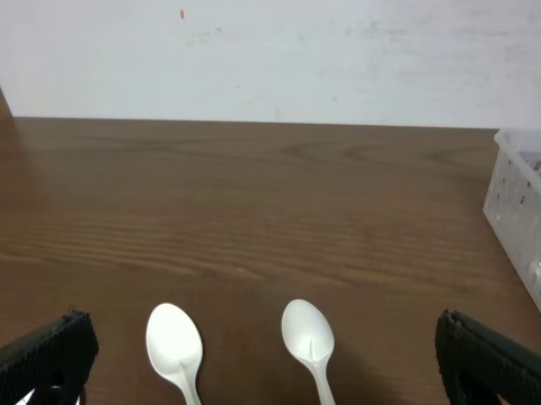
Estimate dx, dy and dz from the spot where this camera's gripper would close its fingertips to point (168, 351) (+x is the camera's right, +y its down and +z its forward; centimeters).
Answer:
(-7.0, 7.3, 16.5)

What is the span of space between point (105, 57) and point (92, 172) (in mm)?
210

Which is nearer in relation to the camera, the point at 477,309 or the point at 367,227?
the point at 477,309

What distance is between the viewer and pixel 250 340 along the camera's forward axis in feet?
0.90

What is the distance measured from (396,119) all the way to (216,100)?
28.6 cm

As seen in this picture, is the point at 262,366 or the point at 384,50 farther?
the point at 384,50

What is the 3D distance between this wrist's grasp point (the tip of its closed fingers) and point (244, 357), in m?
0.19

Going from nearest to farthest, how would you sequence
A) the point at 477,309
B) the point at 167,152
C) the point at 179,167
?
the point at 477,309
the point at 179,167
the point at 167,152

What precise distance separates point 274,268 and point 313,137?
11.08 inches

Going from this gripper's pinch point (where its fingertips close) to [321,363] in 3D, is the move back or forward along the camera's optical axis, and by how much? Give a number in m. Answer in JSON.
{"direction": "forward", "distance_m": 0.160}

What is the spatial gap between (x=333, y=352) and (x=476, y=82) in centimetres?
46.3

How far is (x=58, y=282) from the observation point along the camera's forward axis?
0.32m

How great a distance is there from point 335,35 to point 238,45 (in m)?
0.14

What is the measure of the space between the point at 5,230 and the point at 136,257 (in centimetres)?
16.5

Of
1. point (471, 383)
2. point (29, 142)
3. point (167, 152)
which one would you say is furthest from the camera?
point (29, 142)

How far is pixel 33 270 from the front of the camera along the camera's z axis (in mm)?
335

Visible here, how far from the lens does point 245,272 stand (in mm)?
332

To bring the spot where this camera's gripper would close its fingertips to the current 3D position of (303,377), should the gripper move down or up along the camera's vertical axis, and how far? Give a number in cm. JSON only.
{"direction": "down", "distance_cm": 8.7}

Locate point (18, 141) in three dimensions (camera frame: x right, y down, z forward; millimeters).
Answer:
(-403, -98, 570)

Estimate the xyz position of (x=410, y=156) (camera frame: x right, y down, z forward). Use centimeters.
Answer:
(19.3, -6.3, 51.0)

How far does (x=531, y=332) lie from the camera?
28.0cm

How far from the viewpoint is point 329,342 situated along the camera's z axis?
0.880 ft

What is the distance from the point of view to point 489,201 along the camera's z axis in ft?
1.27

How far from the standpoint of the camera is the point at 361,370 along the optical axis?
255mm

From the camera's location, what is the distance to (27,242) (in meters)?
0.37

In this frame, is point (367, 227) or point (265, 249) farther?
point (367, 227)

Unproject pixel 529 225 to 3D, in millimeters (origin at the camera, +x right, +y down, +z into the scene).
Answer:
(217, 19, 309)
